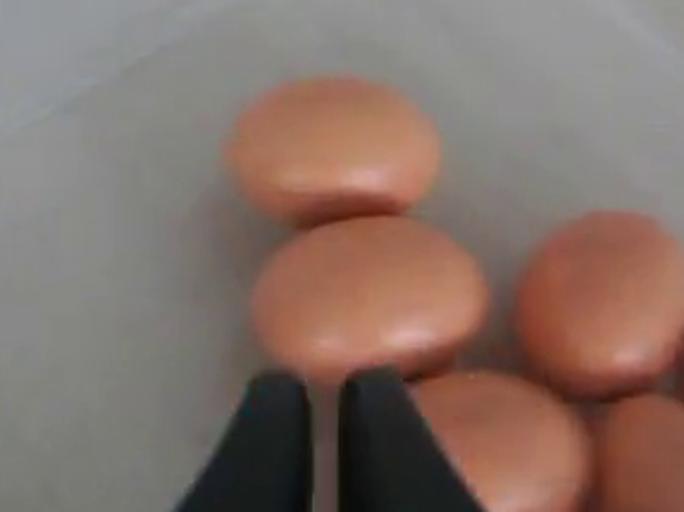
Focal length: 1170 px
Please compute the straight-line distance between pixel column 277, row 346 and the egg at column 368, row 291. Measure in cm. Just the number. 2.4
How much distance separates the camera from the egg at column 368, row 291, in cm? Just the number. 26.5
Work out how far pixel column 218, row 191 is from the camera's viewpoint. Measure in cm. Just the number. 32.7
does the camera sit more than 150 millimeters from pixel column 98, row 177 Yes
